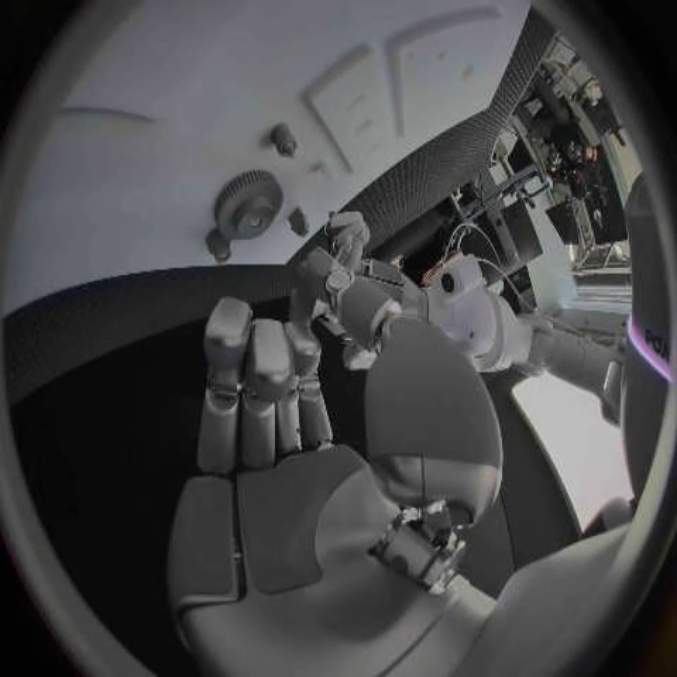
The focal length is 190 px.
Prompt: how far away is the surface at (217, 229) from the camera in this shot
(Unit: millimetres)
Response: 140 mm

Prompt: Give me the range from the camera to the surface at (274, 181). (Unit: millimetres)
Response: 127 mm

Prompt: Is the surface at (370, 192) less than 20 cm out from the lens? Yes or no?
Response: No

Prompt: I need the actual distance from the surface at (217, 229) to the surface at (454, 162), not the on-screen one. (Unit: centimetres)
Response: 42.8 cm

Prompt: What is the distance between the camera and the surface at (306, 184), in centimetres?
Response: 16.5 cm

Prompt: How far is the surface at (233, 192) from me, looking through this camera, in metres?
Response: 0.112 m

